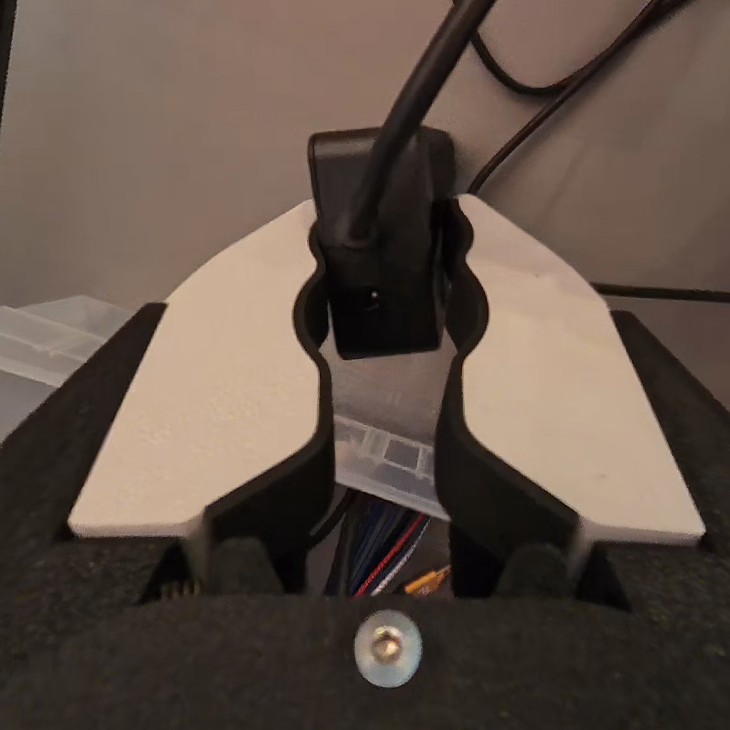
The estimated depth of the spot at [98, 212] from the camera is 303 millimetres.
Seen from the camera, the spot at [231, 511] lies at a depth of 70 millimetres.
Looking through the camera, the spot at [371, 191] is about 92 millimetres away.
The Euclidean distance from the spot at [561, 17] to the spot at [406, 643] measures 259 millimetres.
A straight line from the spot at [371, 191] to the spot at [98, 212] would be 260 millimetres long.
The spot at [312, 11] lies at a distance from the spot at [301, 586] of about 303 millimetres.
